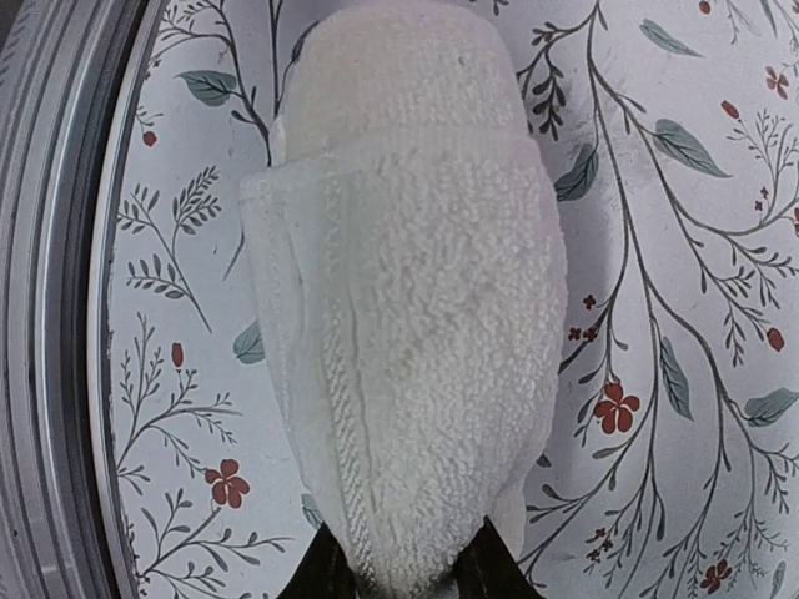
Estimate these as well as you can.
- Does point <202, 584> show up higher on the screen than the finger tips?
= no
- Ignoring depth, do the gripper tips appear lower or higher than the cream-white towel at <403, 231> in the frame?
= lower
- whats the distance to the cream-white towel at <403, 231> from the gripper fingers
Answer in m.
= 0.070
